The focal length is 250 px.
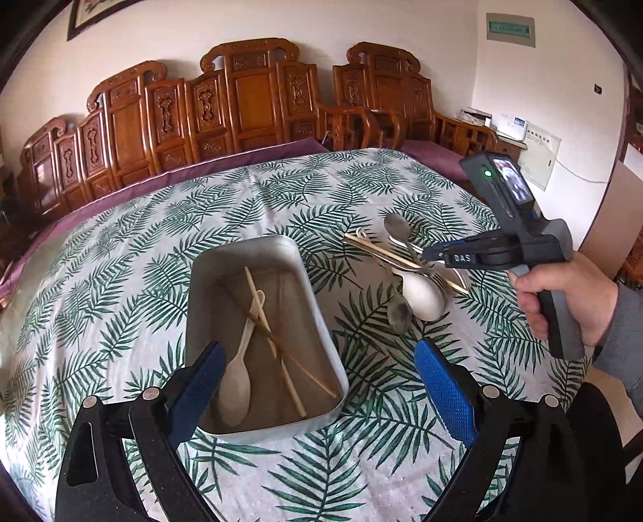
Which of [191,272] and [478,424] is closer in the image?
[478,424]

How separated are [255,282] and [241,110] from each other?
3.791ft

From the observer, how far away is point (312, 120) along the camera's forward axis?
3.777 ft

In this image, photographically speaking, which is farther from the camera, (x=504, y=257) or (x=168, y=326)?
(x=168, y=326)

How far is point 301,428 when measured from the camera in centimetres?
15.7

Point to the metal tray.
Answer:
(322,329)

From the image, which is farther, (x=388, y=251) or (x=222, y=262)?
(x=388, y=251)

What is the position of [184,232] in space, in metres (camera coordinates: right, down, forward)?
(-0.248, -0.074, 0.395)

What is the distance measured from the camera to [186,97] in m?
0.880

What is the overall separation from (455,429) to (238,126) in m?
1.360

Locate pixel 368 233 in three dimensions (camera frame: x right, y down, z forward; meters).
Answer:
(0.075, -0.063, 0.385)

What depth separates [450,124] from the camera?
3.923ft

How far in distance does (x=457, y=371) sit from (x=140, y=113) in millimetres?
1509

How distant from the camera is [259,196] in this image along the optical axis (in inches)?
18.81

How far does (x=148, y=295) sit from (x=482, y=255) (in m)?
0.400

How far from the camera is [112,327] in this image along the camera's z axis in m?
0.244

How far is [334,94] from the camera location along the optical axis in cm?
114.2

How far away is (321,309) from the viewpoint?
0.279 m
